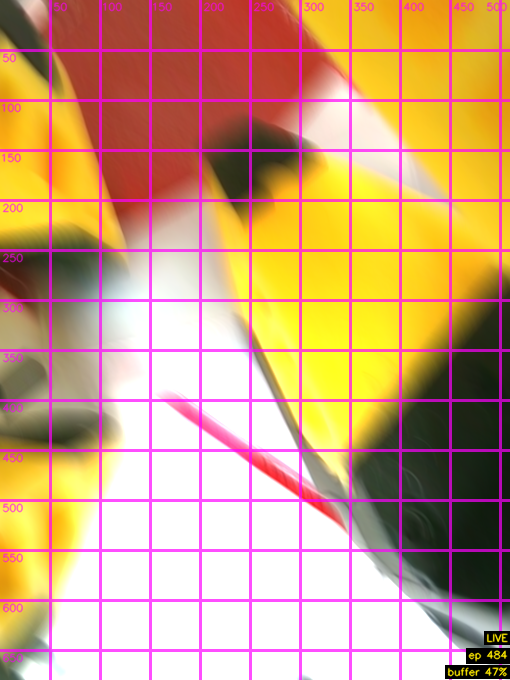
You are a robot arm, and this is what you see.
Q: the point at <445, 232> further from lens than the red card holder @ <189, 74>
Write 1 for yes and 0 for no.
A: 0
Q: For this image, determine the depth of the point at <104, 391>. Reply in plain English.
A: About 9.7 centimetres.
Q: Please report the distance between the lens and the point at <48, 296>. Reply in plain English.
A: The point at <48, 296> sits about 9.5 centimetres away.
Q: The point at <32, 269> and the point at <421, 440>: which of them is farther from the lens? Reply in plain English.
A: Probably the point at <32, 269>.
